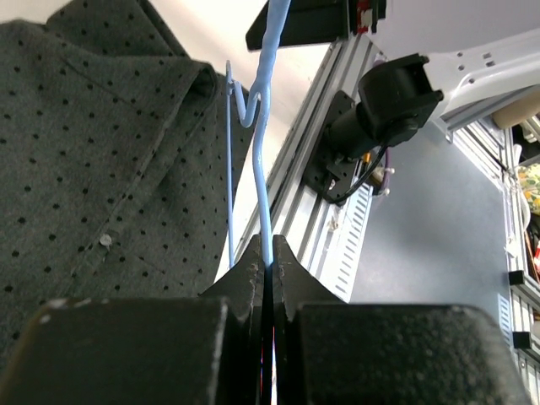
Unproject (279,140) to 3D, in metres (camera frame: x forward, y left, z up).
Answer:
(0.438, -0.013, 0.079)

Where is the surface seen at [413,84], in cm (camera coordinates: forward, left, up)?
(36.5, -16.1, 12.9)

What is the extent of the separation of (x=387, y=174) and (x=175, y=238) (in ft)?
1.214

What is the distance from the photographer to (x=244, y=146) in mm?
384

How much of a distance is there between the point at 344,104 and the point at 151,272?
0.395 meters

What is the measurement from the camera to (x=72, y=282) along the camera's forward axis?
8.87 inches

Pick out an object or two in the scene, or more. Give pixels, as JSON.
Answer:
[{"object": "thin pale-blue wire hanger", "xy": [263, 215]}]

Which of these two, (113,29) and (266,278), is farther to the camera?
(113,29)

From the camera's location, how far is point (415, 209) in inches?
21.59

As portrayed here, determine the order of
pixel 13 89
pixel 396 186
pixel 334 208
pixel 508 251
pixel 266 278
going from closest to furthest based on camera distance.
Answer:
pixel 266 278
pixel 13 89
pixel 334 208
pixel 396 186
pixel 508 251

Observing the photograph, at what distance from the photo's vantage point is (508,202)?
78.2cm

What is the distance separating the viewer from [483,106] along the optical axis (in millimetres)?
682

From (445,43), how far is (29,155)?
695 mm

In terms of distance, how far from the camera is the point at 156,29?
0.320 metres

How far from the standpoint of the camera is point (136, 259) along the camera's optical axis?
0.272 meters

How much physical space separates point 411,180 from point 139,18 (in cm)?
47.5

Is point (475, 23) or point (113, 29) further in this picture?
point (475, 23)

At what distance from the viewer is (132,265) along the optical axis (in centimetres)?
26.9
